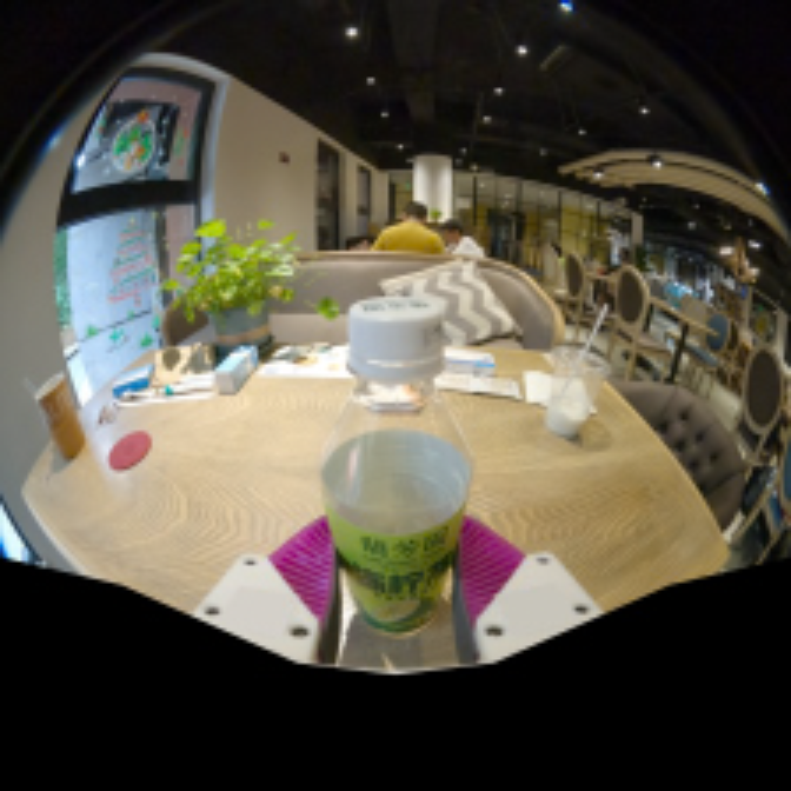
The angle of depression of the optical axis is 31 deg.
